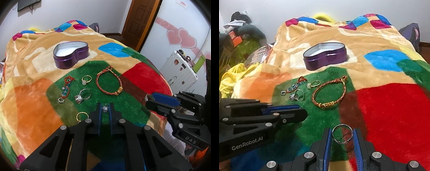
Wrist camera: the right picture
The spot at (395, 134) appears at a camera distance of 11.5 cm.
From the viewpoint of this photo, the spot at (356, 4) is 122.0 cm away.
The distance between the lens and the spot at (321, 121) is 15.7 cm.
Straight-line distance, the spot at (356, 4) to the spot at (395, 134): 154.9 cm.
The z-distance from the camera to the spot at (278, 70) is 31.0 cm.
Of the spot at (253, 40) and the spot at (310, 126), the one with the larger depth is the spot at (253, 40).
